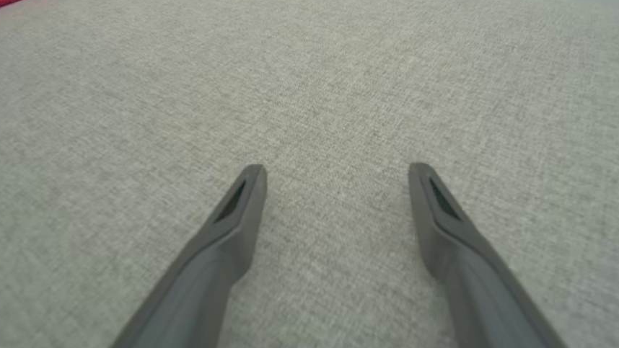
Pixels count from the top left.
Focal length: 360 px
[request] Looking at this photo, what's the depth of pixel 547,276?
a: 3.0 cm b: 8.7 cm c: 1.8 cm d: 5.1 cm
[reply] b
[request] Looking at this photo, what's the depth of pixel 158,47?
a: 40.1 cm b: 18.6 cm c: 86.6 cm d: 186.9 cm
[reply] b
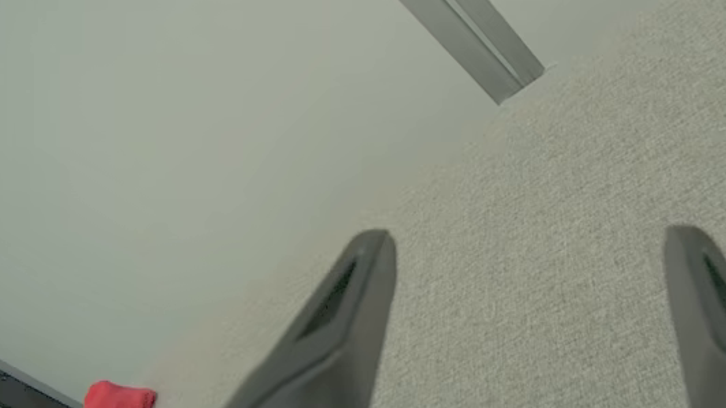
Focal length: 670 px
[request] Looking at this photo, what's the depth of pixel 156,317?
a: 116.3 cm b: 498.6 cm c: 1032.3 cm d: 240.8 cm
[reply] a
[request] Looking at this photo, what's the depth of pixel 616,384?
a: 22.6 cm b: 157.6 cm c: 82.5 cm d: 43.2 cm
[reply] a
